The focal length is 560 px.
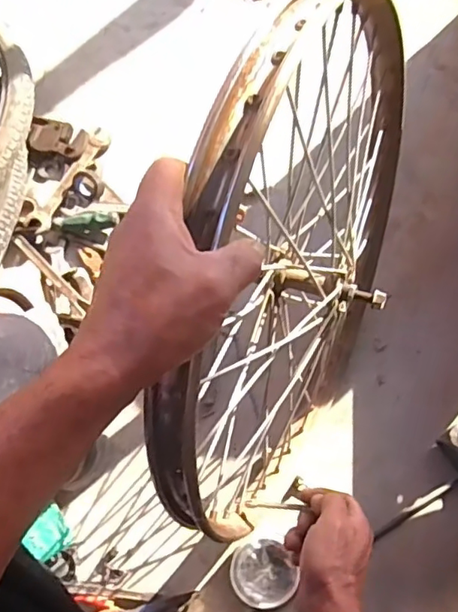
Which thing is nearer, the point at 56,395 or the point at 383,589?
the point at 56,395

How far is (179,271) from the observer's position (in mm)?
292

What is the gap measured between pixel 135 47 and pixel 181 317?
854 millimetres

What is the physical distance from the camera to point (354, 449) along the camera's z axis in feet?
2.460

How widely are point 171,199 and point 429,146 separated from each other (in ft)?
2.398

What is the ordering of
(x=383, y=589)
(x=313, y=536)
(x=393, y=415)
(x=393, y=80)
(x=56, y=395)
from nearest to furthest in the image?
1. (x=56, y=395)
2. (x=313, y=536)
3. (x=393, y=80)
4. (x=383, y=589)
5. (x=393, y=415)

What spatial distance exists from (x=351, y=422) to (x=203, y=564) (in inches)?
10.60

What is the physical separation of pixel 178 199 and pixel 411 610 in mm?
626

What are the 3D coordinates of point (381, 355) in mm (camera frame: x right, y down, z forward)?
(216, 71, 789)

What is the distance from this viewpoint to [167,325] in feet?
0.941

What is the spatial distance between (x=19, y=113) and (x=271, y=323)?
1.743 ft

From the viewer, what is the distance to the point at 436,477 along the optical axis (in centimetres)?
72.3

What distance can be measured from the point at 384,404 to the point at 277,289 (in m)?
0.299

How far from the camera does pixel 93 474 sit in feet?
2.442

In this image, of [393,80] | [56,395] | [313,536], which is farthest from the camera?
[393,80]

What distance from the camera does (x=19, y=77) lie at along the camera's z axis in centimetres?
86.8

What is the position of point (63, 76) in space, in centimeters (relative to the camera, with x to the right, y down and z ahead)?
(-27.8, -38.5, 98.8)

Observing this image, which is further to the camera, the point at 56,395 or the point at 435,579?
the point at 435,579

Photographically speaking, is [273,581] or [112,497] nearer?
[273,581]

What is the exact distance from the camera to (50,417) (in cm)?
27.5

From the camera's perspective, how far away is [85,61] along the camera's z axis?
99.8 centimetres

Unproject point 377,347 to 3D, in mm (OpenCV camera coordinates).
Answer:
(211, 60, 791)

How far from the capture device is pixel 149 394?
0.364 m
